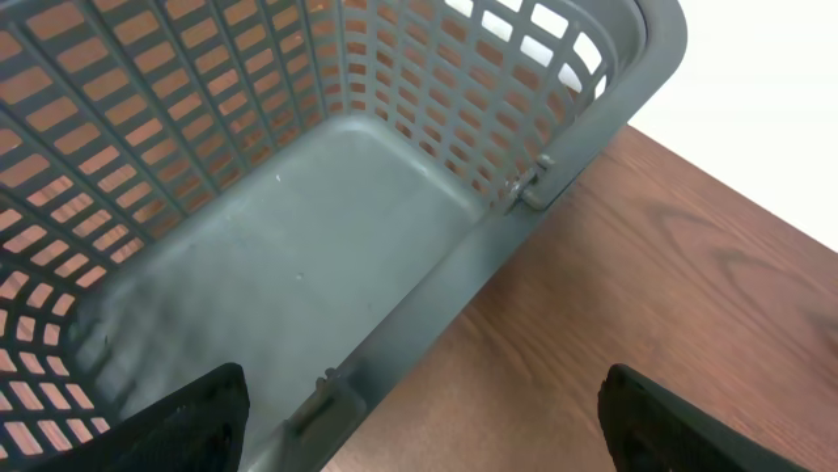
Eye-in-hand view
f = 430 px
The grey lattice plastic basket near <303, 236> is to the right of the end effector, true? True or false?
False.
Robot, how far forward along the tool axis is the grey lattice plastic basket near <303, 236> from your fingertips?
~30.7 centimetres.
